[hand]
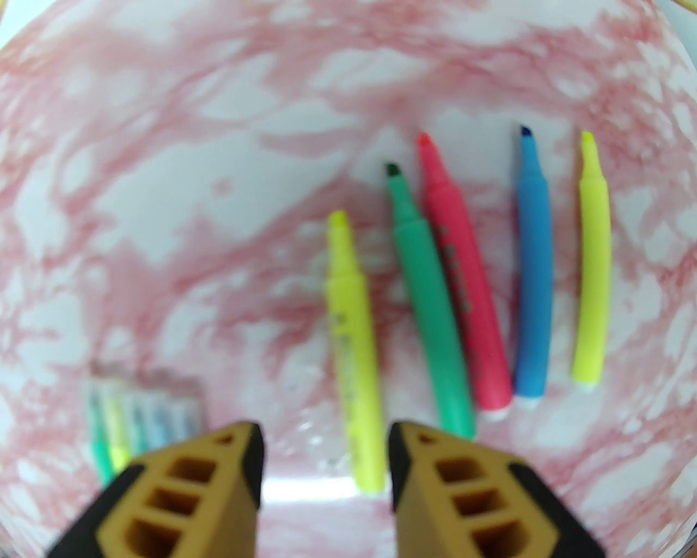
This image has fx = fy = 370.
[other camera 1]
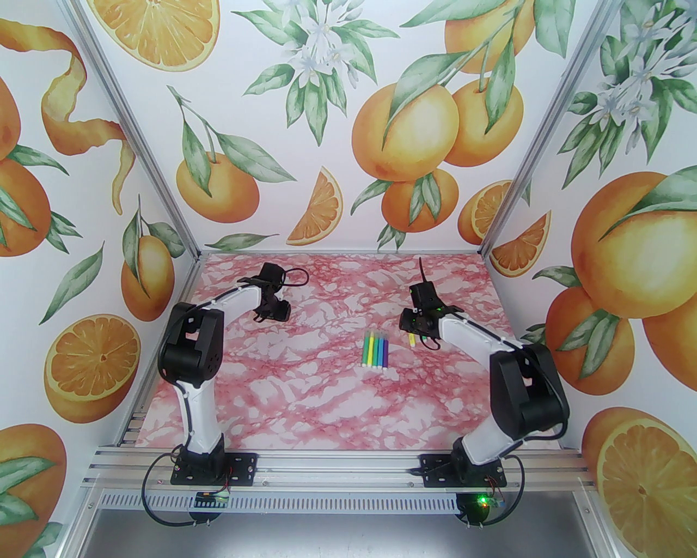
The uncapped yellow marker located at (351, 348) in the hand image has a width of 0.6 in.
